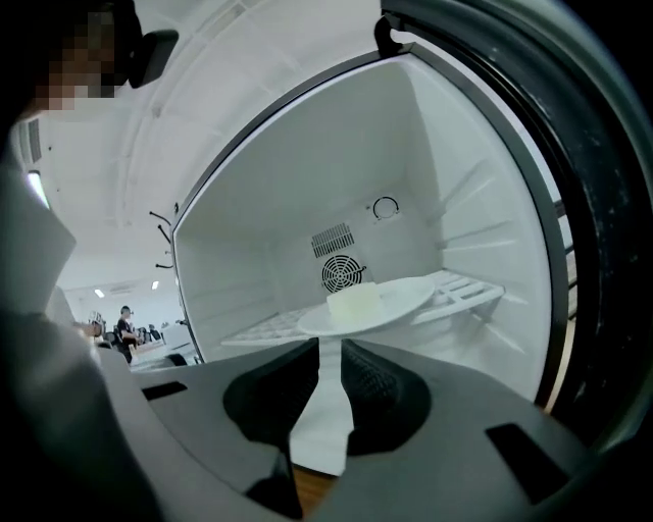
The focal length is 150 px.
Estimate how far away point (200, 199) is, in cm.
18.8
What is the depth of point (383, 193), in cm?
28.3
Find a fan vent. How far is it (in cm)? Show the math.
Pixel: (343, 273)
Opposite edges: (322, 278), (358, 264)
Size in pixels = √((358 − 322)² + (278 − 264)²) = 39 px
Real size ≈ 8.7 cm
Distance from the camera = focal length × real size ÷ size in pixels = 150 × 8.7 ÷ 39 = 33.5 cm
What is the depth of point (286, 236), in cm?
37.6
